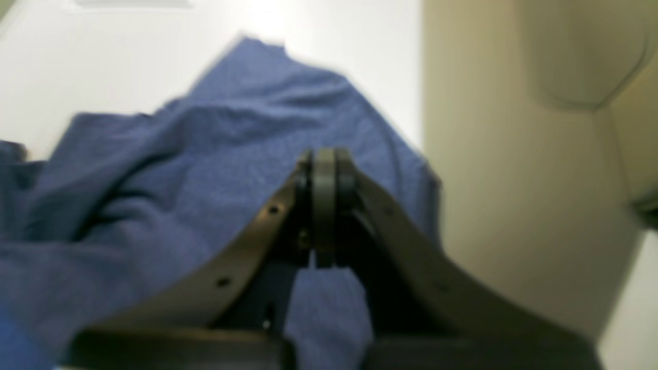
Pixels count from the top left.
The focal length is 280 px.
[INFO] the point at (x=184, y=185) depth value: 0.289 m
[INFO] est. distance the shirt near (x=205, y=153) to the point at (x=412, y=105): 0.230 m
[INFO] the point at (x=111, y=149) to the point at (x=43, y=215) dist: 0.090 m
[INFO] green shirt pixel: no green shirt in this image
